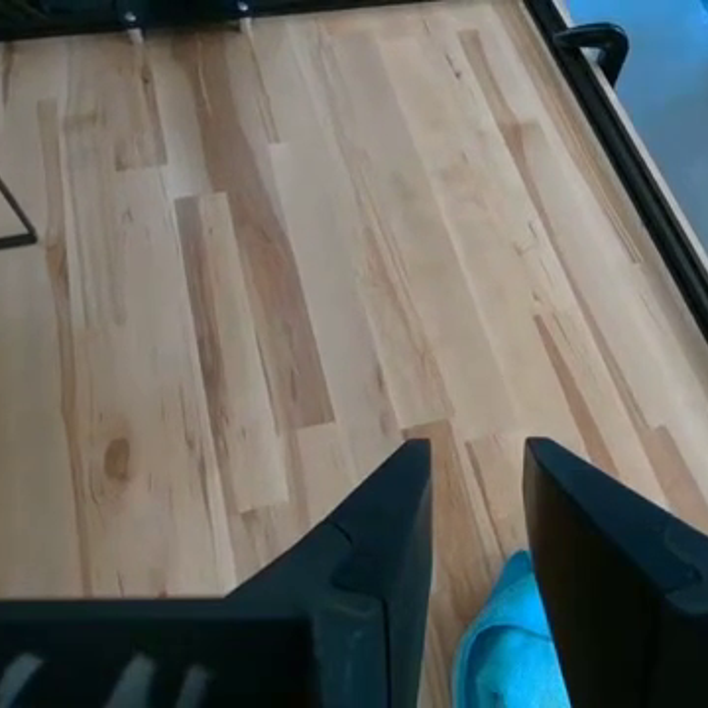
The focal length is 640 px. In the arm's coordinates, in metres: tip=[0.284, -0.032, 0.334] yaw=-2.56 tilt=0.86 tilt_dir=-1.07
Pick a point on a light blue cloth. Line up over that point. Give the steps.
Light blue cloth: at (506, 675)
Spot straight below the gripper: (391, 641)
Offset right in the image: about 0.066 m
Offset up in the image: about -0.022 m
Image right, in the arm's axes = (cos(yaw), sin(yaw)) = (cos(-2.56), sin(-2.56)) = (-0.836, -0.549)
Image up, in the arm's axes = (-sin(yaw), cos(yaw)) = (0.549, -0.836)
Move = offset right * image right + offset up * image up = 0.066 * (-0.836, -0.549) + (-0.022) * (0.549, -0.836) = (-0.067, -0.018) m
New position = tip + move = (0.284, -0.032) + (-0.067, -0.018) = (0.217, -0.050) m
Distance to move = sqrt((-0.067)^2 + (-0.018)^2) = 0.069 m
Already lined up (within 0.02 m)? 0.069 >= 0.02, so no
